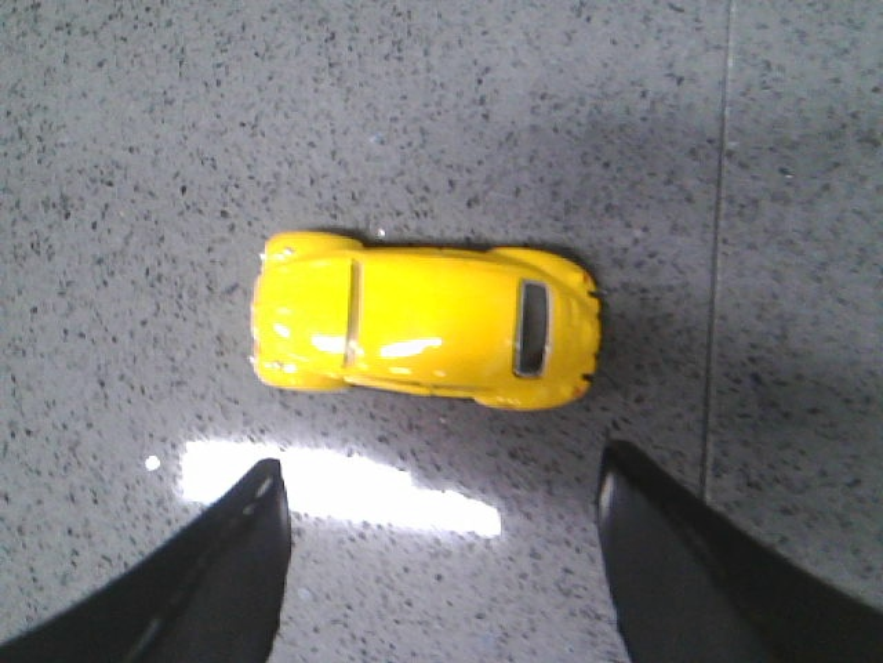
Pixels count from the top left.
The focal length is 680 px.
**Where does the yellow beetle at (494, 328) sit, left or right, with respect to the gripper?**
Right

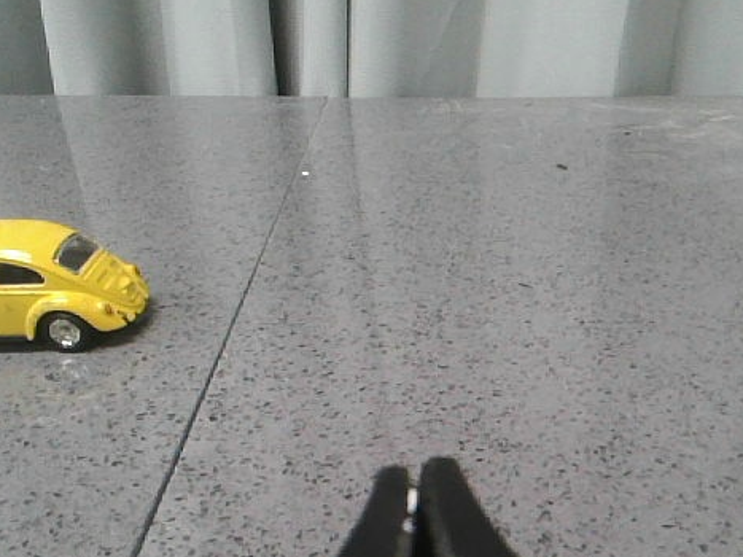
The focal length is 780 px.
**Where does the yellow beetle at (29, 279) sit, left or right, with respect to the gripper?**
Left

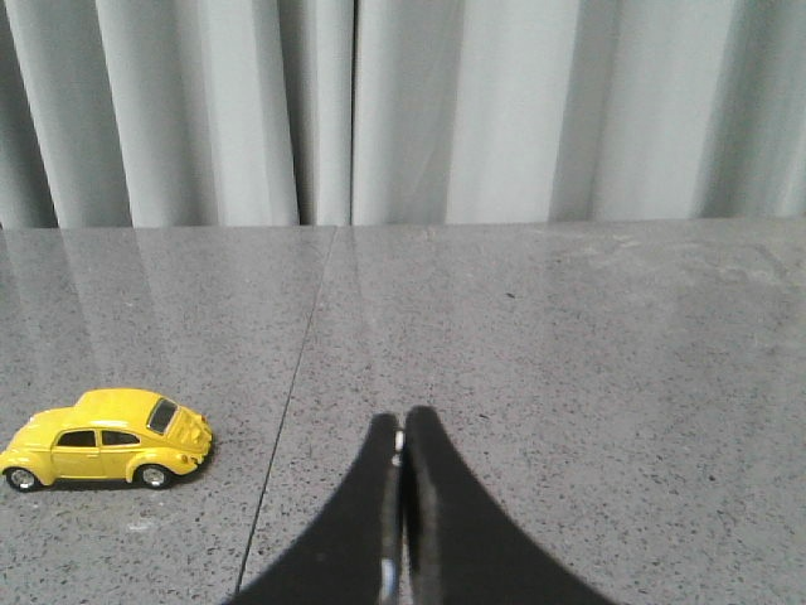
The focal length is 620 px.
**Where does the yellow beetle at (121, 434) sit, left or right, with respect to the gripper?**
Left

